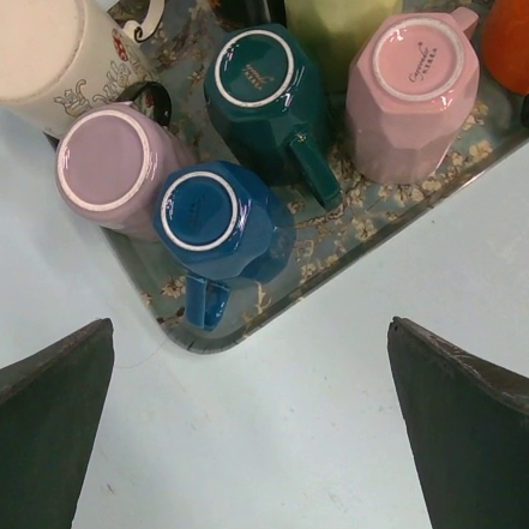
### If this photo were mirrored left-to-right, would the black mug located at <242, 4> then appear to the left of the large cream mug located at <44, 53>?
yes

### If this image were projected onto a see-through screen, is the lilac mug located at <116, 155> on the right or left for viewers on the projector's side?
left

